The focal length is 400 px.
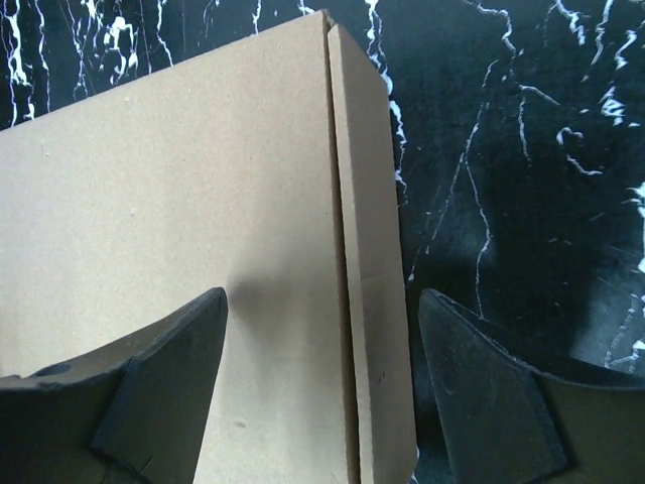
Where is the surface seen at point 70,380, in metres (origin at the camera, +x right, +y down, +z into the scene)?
(-0.042, 0.022, 0.065)

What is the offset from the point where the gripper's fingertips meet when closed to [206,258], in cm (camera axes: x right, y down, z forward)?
(-4.6, -1.4, 0.8)

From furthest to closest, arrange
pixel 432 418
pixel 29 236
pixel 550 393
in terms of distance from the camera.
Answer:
pixel 29 236 > pixel 432 418 > pixel 550 393

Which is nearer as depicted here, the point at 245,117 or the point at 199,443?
the point at 199,443

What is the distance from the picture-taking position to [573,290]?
15.8 cm

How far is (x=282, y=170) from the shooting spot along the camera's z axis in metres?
0.14

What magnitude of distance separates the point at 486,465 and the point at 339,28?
13.5 cm

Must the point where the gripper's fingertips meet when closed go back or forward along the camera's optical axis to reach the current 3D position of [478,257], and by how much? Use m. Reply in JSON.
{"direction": "forward", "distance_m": 0.025}

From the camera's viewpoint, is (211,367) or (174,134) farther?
(174,134)

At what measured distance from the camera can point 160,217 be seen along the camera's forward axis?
0.17m

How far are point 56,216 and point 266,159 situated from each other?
132 millimetres

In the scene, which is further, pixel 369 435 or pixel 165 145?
pixel 165 145

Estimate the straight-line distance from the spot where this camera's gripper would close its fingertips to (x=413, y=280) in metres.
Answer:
0.06

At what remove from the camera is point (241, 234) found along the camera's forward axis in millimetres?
149

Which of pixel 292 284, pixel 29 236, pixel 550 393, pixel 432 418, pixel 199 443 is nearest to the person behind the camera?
pixel 550 393

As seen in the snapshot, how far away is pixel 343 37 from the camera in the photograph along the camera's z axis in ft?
0.45

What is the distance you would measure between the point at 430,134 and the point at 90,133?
0.532 ft

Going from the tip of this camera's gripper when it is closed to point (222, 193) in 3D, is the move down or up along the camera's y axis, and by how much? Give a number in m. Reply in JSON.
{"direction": "up", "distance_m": 0.040}

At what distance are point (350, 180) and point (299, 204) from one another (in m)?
0.02

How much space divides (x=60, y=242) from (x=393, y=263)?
16.7 centimetres

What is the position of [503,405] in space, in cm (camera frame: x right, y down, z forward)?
(3.5, 3.2, 7.8)

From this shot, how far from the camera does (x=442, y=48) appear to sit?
17.8cm

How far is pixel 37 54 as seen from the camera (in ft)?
1.05

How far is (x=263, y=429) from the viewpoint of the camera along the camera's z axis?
5.75 inches

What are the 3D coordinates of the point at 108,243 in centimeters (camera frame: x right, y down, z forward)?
(-10.2, -0.1, 18.3)

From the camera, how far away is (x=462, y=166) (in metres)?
0.18

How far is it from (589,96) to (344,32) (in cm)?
10.0
